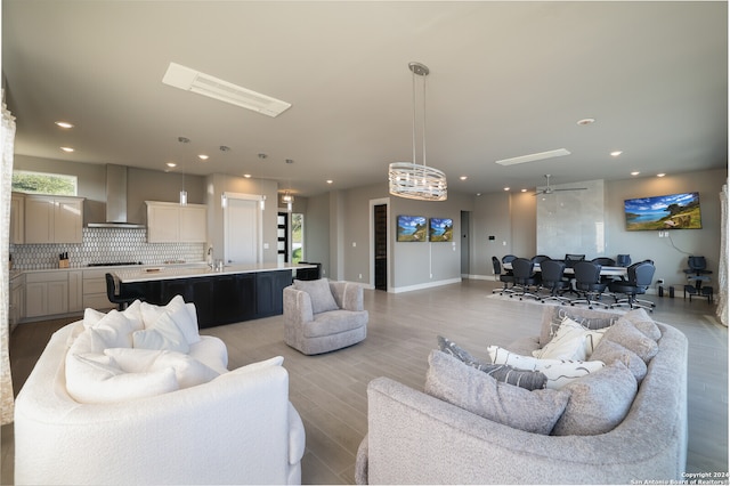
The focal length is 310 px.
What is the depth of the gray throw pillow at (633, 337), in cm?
175.6
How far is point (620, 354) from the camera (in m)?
1.559
